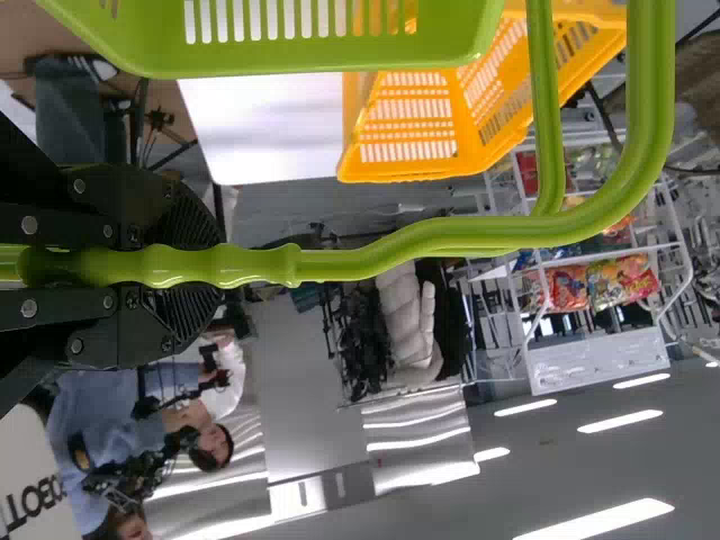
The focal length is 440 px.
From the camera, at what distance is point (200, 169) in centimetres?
249.1

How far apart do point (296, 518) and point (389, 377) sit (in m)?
1.457

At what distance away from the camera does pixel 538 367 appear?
1934 mm

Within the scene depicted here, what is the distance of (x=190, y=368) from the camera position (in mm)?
1570

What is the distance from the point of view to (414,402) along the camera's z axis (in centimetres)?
409.6

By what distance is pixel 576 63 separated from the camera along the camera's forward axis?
518 millimetres

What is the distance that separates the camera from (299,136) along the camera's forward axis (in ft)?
2.985

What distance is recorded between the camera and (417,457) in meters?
4.040

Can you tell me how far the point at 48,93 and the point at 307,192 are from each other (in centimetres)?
190.8

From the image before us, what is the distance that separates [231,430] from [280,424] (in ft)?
3.083

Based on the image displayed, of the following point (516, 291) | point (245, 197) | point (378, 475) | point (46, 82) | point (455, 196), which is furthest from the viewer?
point (378, 475)

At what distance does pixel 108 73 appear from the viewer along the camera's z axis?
1.489m

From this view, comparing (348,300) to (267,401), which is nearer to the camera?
(348,300)

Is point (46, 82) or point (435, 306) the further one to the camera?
point (435, 306)

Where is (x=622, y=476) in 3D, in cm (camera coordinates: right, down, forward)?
(250.1, 200.3, 415.1)

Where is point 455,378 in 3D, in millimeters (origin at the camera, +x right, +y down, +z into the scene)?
(878, 1034, 4043)

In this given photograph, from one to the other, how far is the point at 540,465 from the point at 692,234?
2.925m

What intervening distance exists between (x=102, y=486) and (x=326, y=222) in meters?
2.835

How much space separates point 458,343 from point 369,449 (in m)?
1.266

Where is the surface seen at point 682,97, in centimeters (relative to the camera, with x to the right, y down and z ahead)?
(126.1, -65.8, 170.6)

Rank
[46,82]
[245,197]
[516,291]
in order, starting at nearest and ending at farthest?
[46,82]
[516,291]
[245,197]

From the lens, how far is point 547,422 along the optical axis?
22.256 feet

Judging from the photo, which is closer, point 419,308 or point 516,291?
point 516,291
